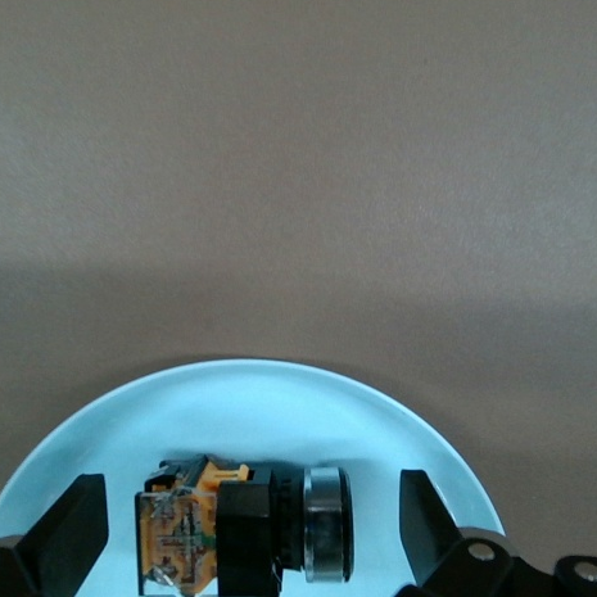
Forward gap along the gripper's axis between gripper tips and the light blue plate at pixel x=257, y=406 (inches)? Leave out the unit. 0.6
Is the orange switch at pixel x=244, y=541 less than 0.3 inches from where the fingers end? No.
